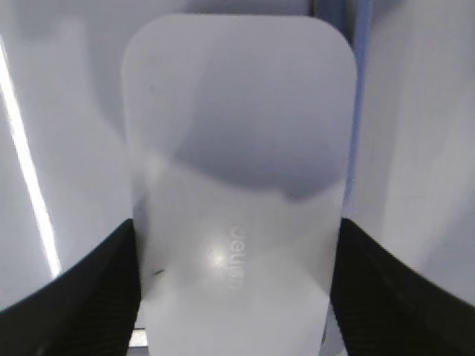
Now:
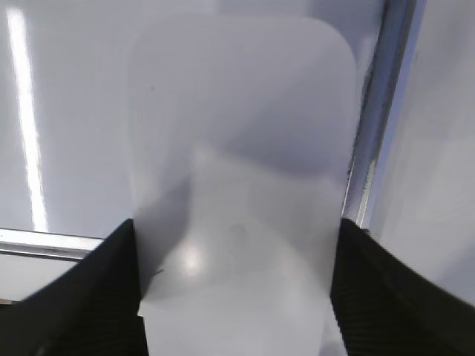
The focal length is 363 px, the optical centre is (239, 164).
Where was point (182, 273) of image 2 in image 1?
moved
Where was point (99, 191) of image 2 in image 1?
out of view
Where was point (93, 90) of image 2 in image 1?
out of view
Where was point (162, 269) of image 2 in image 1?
moved
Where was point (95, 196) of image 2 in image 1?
out of view
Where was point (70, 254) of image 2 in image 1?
out of view
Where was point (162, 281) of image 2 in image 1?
moved
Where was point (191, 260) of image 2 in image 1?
moved
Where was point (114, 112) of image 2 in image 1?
out of view
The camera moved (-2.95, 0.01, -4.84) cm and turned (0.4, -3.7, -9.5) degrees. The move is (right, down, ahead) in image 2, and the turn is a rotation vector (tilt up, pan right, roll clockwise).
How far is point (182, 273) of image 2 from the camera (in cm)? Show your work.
Match in image 1: it moved, so can't triangulate
Depth ~ 11.3 cm
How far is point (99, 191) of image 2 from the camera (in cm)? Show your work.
Match in image 1: out of view, so can't triangulate
Depth ~ 24.2 cm
